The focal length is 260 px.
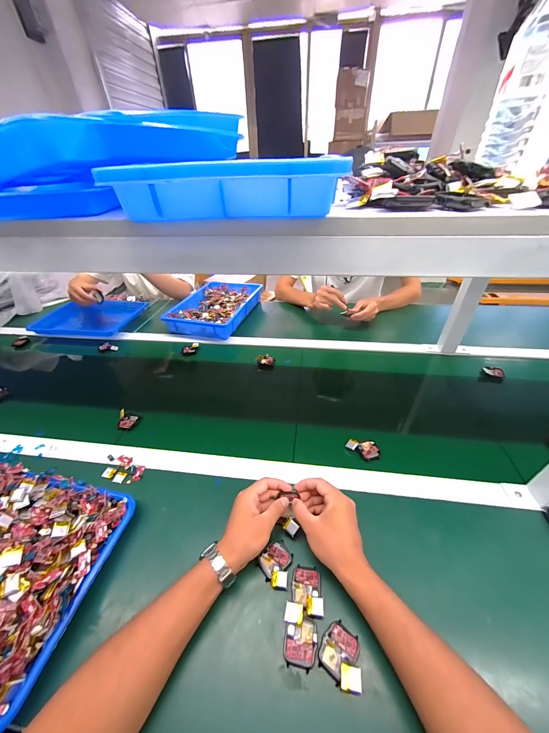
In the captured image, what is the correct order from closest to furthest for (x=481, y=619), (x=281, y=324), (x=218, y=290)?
(x=481, y=619) → (x=281, y=324) → (x=218, y=290)

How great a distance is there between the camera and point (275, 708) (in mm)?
282

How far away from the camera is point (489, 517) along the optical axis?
419mm

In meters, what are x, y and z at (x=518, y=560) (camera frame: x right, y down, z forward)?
(0.346, 0.275, 0.375)

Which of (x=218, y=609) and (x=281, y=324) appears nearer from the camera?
(x=218, y=609)

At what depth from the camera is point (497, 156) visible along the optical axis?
391 mm

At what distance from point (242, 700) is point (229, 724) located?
0.062ft

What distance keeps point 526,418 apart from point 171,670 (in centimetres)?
81.6

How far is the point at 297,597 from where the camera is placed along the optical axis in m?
0.348

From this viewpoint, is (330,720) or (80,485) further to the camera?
(80,485)

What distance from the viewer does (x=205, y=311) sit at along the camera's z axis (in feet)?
3.176

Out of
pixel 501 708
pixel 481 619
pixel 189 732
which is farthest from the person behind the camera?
pixel 481 619

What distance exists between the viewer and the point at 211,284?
106.3cm

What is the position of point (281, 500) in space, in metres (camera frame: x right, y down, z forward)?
(0.011, 0.206, 0.405)

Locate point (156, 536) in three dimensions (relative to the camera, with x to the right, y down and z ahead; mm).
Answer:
(-187, 267, 417)

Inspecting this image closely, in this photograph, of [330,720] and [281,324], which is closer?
[330,720]

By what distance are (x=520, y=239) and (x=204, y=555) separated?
1.664ft

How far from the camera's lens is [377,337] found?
3.033 ft

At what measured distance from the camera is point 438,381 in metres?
0.813

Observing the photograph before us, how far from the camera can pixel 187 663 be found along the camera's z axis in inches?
12.11

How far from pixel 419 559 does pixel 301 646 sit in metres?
0.207

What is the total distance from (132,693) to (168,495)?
22.4 cm

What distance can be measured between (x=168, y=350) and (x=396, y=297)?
2.930 feet
